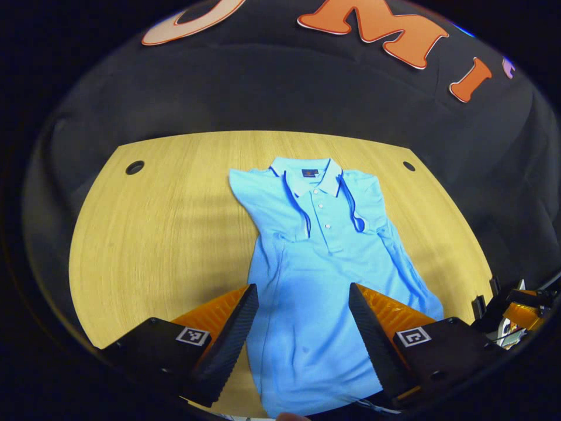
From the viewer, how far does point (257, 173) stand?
14.90 inches

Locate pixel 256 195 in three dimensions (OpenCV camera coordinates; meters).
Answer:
(-0.044, -0.031, 0.343)

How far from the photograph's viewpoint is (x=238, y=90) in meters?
0.353

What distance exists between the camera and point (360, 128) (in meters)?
0.525

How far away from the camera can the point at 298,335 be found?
20.2 cm

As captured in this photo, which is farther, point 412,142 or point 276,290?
point 412,142

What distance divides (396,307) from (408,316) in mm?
15

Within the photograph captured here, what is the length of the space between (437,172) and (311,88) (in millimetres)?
669

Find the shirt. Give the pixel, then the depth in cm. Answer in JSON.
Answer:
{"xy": [316, 257], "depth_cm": 28.7}

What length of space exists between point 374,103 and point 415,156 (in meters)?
0.392

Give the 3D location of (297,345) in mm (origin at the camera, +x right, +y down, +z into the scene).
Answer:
(16, 209, 192)

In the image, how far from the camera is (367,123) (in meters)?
0.501

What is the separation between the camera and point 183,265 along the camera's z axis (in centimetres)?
25.2

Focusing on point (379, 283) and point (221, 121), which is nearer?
point (379, 283)

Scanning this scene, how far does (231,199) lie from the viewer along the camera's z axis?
344mm

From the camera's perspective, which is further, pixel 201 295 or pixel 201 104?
pixel 201 104

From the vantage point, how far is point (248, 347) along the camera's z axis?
0.184 metres

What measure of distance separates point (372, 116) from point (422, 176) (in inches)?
12.17
